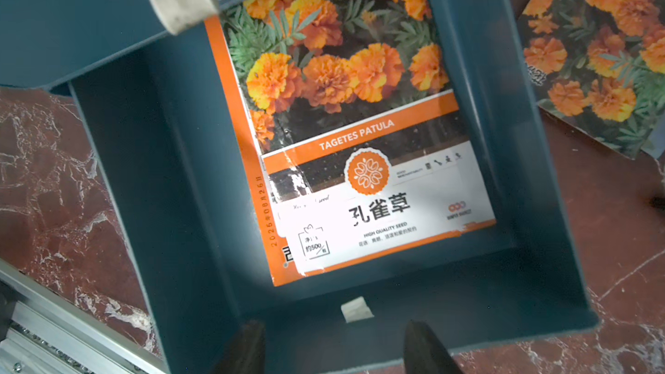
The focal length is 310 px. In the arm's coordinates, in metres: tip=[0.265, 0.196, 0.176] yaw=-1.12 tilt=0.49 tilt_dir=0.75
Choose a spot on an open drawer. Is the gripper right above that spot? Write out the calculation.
Open drawer: at (516, 156)
Going straight down, the gripper lands at: (356, 256)
Offset right in the image ~ 0.074 m
Offset up in the image ~ 0.053 m
Image right, in the arm's axes = (cos(yaw), sin(yaw)) = (cos(-1.12), sin(-1.12)) = (0.436, -0.900)
Image up, in the arm's axes = (-sin(yaw), cos(yaw)) = (0.900, 0.436)
Move = offset right * image right + offset up * image up = 0.074 * (0.436, -0.900) + 0.053 * (0.900, 0.436) = (0.080, -0.043) m
New position = tip + move = (0.265, 0.196) + (0.080, -0.043) = (0.345, 0.153) m
Length of the move = sqrt(0.080**2 + (-0.043)**2) = 0.091 m
Lined up (within 0.02 m)? 0.091 >= 0.02, so no
